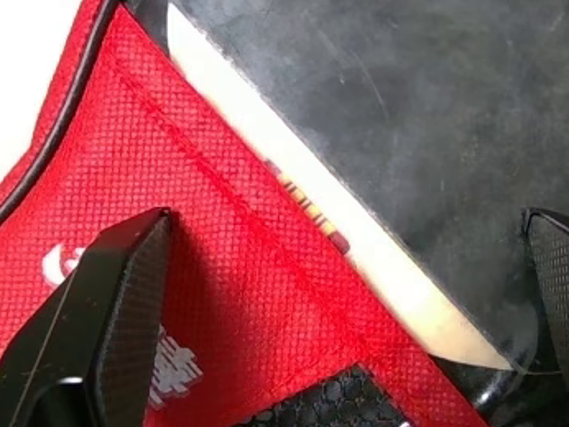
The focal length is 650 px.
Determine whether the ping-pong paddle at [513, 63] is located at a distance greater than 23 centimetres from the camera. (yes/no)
no

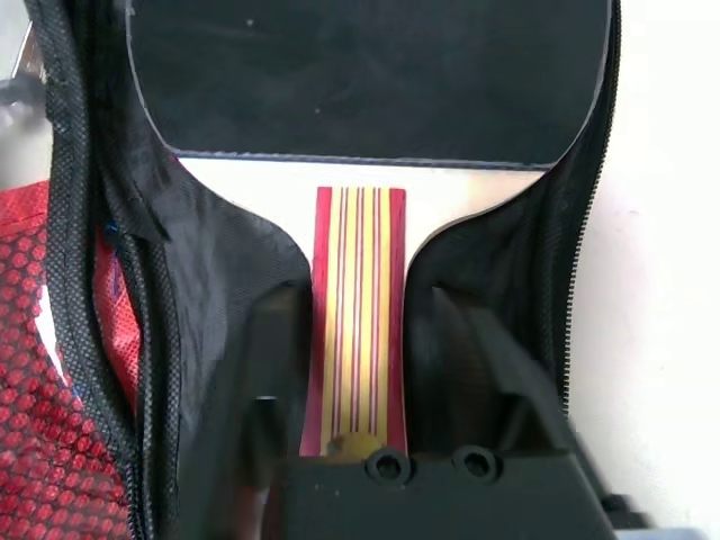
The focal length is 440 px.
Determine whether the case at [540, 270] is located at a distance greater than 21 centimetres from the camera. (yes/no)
no

